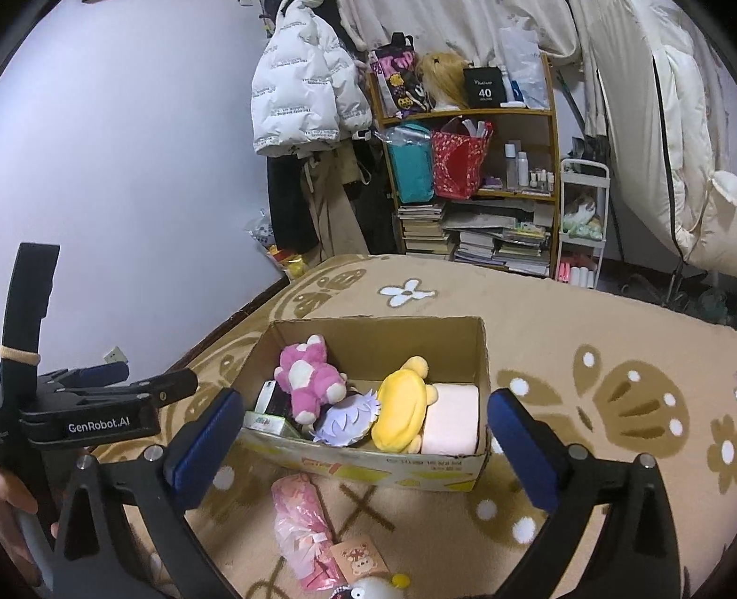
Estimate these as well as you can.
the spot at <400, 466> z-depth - 19.6 centimeters
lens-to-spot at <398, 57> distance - 80.8 centimeters
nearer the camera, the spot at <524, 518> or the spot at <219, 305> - the spot at <524, 518>
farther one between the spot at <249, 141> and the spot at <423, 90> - the spot at <249, 141>
